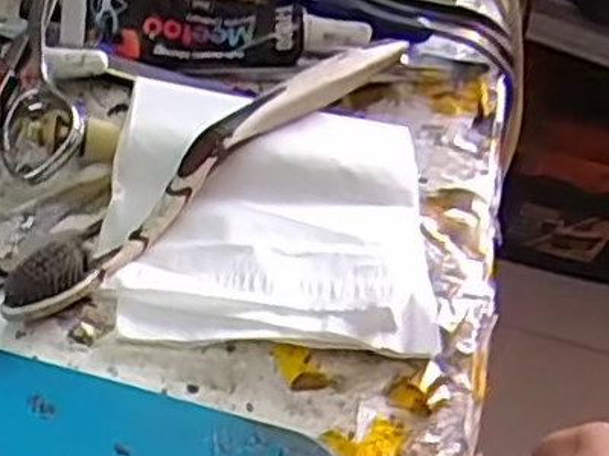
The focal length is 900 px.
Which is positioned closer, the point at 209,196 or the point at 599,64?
the point at 209,196

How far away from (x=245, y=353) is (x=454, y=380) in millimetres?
59

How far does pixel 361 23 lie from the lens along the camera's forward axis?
0.337 metres

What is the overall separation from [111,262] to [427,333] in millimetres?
92

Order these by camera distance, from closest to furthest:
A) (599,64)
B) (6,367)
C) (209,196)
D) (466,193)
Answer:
(6,367), (209,196), (466,193), (599,64)

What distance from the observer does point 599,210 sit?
1.358 meters

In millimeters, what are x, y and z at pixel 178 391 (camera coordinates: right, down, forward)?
(-34, 44, 241)

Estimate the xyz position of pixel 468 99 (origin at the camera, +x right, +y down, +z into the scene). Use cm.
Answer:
(5.9, -4.7, 35.1)

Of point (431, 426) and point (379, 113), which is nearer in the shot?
point (431, 426)

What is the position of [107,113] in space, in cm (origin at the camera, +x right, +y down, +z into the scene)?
(-6.9, -4.0, 31.3)

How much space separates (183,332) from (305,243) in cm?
4.8

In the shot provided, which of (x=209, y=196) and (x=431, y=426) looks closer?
(x=431, y=426)

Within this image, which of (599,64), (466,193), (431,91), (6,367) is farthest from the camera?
(599,64)

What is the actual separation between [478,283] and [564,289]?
1.237 m

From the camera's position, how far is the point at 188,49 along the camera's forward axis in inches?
12.76

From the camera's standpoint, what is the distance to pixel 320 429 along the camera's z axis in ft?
0.792

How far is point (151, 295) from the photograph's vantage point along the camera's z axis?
0.836 feet

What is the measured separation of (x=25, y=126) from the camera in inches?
11.14

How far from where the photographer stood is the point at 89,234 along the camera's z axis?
0.885 feet

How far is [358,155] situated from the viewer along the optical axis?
29.8cm

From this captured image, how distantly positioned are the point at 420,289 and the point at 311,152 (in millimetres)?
58

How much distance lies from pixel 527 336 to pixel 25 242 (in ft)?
4.058

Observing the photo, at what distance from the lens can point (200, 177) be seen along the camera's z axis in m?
0.272
